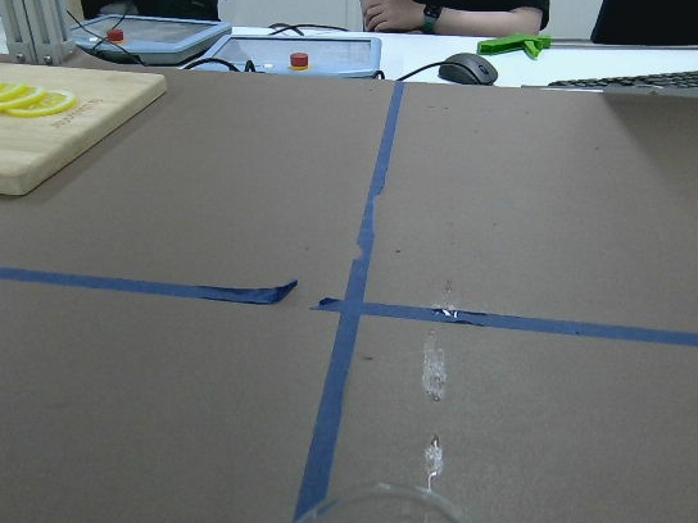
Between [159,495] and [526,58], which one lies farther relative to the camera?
[526,58]

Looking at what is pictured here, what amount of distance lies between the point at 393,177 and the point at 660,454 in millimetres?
263

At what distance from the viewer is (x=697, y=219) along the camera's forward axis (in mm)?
402

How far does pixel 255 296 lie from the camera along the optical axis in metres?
0.32

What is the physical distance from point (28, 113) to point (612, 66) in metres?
0.98

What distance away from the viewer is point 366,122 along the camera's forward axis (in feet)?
1.77

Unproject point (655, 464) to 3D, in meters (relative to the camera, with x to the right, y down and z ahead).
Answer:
(0.120, 0.080, 0.235)

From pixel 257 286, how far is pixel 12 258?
0.15 metres

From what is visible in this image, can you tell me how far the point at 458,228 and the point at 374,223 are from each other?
55mm

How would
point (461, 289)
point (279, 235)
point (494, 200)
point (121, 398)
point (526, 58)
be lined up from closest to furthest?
point (121, 398), point (461, 289), point (279, 235), point (494, 200), point (526, 58)

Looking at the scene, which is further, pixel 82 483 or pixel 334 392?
pixel 334 392

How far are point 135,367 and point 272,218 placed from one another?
147mm

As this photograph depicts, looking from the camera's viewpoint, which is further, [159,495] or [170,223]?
[170,223]

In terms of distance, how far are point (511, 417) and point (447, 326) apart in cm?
6.1

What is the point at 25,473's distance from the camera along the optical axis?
223mm

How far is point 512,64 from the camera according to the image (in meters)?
1.07

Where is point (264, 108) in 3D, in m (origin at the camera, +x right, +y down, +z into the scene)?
(-0.080, -0.146, 0.561)

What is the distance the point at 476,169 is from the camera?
460 millimetres

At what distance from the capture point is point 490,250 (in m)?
0.36

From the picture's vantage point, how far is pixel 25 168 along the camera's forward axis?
0.40 meters

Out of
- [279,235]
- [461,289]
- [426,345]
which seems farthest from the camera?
[279,235]

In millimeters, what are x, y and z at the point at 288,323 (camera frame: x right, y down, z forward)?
(-31, 31, 300)

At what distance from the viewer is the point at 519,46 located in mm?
1163
